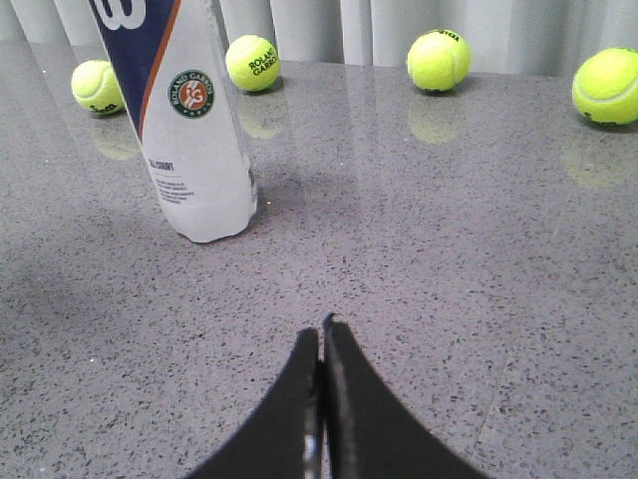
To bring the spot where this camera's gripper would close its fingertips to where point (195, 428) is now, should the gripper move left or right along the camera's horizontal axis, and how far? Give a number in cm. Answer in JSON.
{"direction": "left", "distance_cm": 6.3}

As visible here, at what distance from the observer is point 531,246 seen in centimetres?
32.9

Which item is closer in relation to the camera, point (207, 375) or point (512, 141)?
point (207, 375)

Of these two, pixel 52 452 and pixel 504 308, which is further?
pixel 504 308

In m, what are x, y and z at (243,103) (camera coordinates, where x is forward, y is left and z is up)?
(0.610, 0.089, 0.154)

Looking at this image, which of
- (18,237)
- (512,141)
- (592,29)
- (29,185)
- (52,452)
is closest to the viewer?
(52,452)

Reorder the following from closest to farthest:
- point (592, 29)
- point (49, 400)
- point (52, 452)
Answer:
1. point (52, 452)
2. point (49, 400)
3. point (592, 29)

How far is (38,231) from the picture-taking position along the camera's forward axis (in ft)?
1.365

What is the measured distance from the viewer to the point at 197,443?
0.786 feet

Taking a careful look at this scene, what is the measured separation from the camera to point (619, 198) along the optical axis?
0.363 m

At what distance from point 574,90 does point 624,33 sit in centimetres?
13.3

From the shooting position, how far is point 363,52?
0.672m

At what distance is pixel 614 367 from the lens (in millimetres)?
248

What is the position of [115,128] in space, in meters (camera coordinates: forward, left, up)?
(0.582, 0.236, 0.117)

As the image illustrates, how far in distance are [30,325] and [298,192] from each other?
0.219 metres

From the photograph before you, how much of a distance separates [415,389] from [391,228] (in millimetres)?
140

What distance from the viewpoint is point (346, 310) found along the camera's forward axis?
300 millimetres

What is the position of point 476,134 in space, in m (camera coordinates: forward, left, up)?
(0.470, -0.153, 0.089)

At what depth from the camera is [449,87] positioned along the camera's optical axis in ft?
1.785

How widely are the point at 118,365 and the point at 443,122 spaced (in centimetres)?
37.5

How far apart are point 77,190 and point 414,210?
1.032 feet

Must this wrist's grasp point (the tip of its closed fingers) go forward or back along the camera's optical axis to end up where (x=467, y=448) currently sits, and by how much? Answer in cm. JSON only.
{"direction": "forward", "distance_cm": 10.6}

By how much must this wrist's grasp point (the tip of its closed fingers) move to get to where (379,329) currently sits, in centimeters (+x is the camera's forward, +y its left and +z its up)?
(16.8, -3.4, -2.7)

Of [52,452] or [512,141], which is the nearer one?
[52,452]

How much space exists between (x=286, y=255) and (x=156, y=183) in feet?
0.343

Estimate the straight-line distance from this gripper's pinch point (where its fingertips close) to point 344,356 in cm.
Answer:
2.2

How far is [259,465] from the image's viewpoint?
64 millimetres
